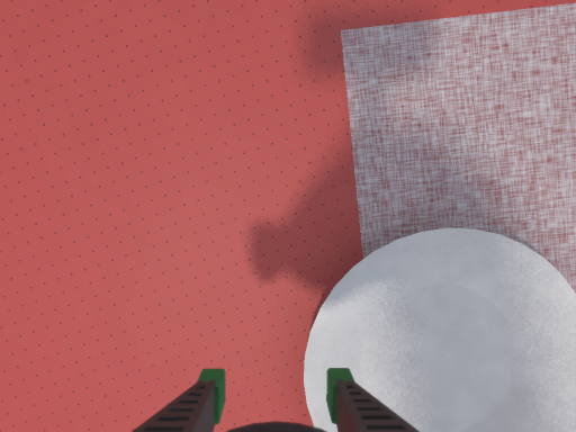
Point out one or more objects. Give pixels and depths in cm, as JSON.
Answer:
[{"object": "plate", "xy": [451, 335], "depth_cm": 29.2}]

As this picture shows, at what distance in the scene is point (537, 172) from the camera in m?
0.285

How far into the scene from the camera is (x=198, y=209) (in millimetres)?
286

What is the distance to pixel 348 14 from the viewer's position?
10.79 inches

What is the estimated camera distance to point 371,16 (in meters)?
0.274

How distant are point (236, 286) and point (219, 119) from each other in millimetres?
135

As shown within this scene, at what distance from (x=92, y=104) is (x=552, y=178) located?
1.221ft

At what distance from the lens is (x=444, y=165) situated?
284mm

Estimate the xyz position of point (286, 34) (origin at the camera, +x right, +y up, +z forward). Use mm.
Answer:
(-1, 141, 275)

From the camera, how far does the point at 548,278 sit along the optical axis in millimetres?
271

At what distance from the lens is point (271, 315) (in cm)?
29.4

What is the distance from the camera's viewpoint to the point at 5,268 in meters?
0.288

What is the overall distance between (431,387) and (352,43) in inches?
11.31

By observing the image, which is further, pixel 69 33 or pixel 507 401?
pixel 507 401

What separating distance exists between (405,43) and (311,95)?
0.083 m

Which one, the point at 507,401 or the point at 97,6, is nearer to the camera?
the point at 97,6

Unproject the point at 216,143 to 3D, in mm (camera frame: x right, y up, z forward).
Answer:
(-57, 58, 281)
